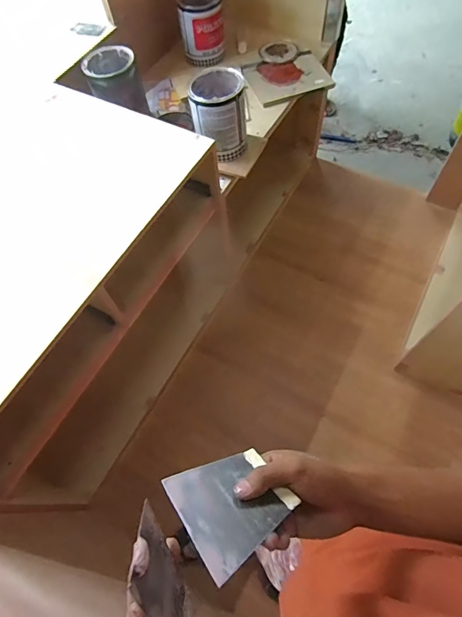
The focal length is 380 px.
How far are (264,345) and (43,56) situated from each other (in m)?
1.298

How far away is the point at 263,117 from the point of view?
1.344 meters

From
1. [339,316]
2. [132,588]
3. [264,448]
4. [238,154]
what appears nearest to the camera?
[132,588]

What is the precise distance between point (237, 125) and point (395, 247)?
1.071 m

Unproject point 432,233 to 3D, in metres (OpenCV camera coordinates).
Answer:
(0.966, -0.361, 1.831)

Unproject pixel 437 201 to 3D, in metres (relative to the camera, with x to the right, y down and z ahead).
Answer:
(1.046, -0.540, 1.931)

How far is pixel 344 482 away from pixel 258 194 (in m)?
1.568

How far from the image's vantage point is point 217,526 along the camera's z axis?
335 millimetres

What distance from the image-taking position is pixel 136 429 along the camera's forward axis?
4.843 ft

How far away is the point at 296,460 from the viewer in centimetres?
36.9

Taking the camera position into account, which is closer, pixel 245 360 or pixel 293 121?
pixel 245 360

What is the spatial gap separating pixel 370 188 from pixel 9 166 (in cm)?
163.6

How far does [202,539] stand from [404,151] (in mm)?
2519

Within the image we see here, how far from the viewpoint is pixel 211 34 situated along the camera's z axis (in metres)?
1.440

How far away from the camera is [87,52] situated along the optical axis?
1.229m

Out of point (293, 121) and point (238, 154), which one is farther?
point (293, 121)

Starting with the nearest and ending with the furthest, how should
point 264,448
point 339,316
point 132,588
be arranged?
point 132,588
point 264,448
point 339,316

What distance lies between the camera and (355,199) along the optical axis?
1.950 m

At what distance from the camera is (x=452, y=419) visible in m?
1.447

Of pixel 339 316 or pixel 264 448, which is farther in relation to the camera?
pixel 339 316

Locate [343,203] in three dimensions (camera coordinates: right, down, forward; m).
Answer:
(0.576, -0.534, 1.945)

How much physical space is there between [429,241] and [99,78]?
1548mm

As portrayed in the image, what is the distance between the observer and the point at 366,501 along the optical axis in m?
0.371
